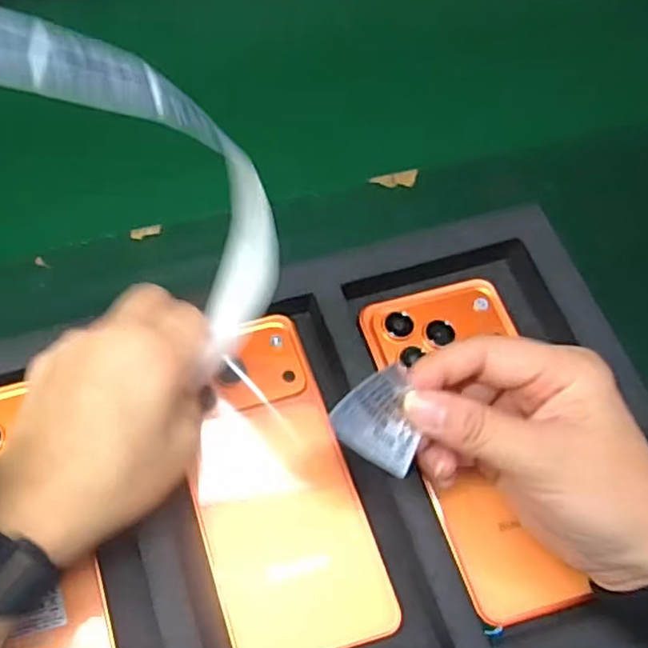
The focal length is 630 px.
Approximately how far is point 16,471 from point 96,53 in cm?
15.0

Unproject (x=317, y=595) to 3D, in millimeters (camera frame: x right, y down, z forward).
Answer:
(-5, 126, 284)

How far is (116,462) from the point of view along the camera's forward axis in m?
0.220

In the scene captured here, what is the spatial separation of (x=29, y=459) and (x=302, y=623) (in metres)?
0.143

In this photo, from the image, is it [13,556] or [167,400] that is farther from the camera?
[167,400]

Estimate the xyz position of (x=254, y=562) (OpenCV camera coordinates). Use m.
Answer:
(-0.034, 0.113, 0.283)

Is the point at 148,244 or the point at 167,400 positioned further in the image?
the point at 148,244

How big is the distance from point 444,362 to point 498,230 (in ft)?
0.415

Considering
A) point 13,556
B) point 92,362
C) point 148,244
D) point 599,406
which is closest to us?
point 13,556

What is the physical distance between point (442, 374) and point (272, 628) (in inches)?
5.25

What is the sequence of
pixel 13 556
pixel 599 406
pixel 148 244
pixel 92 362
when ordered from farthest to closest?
pixel 148 244
pixel 599 406
pixel 92 362
pixel 13 556

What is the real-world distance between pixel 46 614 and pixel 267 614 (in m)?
0.099

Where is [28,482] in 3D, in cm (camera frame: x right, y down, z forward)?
(-10.9, 5.9, 21.1)

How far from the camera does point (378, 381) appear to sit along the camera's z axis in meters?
0.250

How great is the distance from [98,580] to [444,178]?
37.5cm

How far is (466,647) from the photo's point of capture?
0.270 meters

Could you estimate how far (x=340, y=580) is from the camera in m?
0.289

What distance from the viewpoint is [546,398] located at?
10.34 inches

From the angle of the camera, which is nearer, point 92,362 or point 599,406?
point 92,362

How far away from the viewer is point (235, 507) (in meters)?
0.291

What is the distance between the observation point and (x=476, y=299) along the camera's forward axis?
1.172 feet

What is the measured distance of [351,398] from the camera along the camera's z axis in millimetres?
249

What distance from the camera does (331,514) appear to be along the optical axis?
299 millimetres
